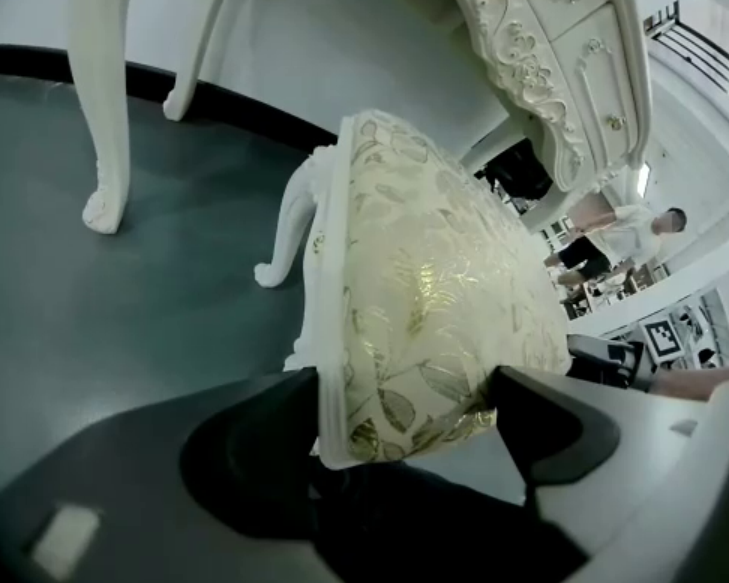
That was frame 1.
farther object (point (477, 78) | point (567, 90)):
point (477, 78)
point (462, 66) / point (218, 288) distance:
84.9 cm
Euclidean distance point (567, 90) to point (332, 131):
66.4 cm
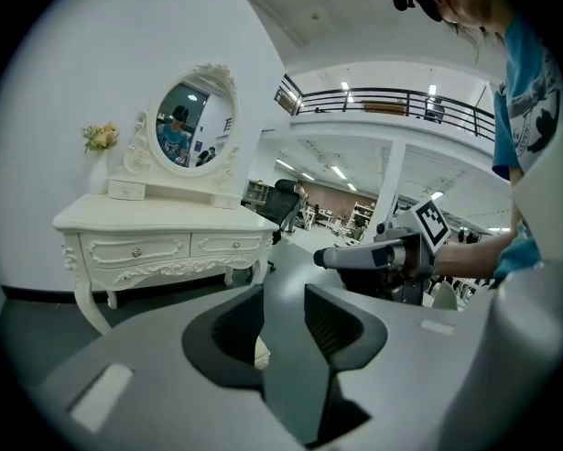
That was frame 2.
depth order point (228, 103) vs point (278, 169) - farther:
point (278, 169)
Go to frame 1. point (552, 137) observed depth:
25.2 cm
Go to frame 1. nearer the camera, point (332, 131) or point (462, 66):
point (462, 66)
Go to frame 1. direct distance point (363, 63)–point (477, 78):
35.1 cm
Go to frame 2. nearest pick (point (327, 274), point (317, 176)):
point (327, 274)
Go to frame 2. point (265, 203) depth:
174.7 cm
